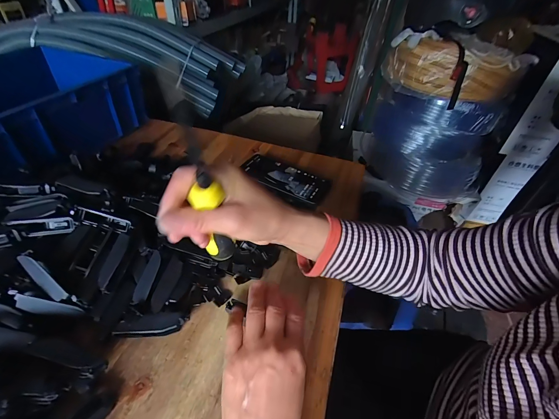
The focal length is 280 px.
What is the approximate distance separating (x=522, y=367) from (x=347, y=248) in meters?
0.155

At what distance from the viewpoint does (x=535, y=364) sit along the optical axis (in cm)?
19.0

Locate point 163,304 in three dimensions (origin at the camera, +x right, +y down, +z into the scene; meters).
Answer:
(-0.130, 0.106, 0.311)

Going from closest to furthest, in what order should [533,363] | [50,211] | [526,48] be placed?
[533,363] → [50,211] → [526,48]

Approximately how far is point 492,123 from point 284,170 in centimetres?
70.7

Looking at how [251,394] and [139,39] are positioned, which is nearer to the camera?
[251,394]

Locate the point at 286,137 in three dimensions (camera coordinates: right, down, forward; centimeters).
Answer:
(3.0, -29.9, 115.2)

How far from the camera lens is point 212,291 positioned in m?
0.339

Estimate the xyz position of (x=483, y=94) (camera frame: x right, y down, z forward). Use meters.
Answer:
(0.551, -0.312, 0.750)

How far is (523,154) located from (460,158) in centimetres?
17.0

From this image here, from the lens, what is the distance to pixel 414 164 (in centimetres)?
88.6

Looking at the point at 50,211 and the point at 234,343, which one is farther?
the point at 50,211

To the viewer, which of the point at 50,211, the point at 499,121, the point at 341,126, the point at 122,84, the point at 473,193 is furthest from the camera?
the point at 341,126

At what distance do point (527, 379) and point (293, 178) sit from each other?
0.386 m

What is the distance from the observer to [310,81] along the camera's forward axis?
2.413 m

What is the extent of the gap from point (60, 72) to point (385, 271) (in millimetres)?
839

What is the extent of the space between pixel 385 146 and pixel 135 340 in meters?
0.922

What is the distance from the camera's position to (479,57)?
68.7 centimetres

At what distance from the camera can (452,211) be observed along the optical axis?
100.6 centimetres

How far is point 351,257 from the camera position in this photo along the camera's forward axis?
0.296 m

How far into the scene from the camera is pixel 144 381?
269 mm

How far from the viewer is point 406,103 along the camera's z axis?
32.43 inches

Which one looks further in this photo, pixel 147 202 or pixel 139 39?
pixel 139 39
